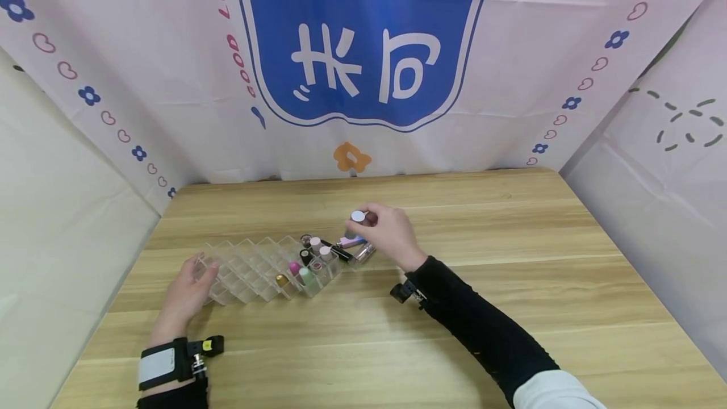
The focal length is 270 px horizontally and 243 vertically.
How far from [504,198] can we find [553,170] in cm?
20.1

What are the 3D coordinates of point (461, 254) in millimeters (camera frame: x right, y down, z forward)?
(184, 115, 566)

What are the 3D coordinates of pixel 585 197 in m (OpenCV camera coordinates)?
(0.526, -0.022, 0.675)

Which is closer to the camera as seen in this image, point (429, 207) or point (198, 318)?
point (198, 318)

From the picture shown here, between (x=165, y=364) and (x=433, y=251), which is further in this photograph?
(x=433, y=251)

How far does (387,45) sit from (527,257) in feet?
1.69

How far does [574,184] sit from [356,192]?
57.3 cm

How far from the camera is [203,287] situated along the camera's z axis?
1.427ft

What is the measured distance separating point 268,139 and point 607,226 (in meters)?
0.79

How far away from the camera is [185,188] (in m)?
0.71

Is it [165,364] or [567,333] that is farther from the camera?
[567,333]

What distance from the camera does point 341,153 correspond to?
25.98 inches

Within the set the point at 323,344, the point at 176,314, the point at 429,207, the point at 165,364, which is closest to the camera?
the point at 165,364

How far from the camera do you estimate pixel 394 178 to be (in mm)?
734

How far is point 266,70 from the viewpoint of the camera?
0.46m

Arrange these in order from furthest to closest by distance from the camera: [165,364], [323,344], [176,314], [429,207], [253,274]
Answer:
[429,207]
[253,274]
[323,344]
[176,314]
[165,364]

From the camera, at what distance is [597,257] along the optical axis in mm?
560

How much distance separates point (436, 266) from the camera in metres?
0.39

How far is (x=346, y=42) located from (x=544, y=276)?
23.16 inches

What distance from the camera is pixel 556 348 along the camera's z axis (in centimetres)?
44.7

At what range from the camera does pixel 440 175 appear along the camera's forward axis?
74.2cm

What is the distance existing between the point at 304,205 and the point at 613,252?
2.219 ft

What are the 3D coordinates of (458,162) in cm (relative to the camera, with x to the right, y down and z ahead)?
(22.9, -12.6, 72.8)
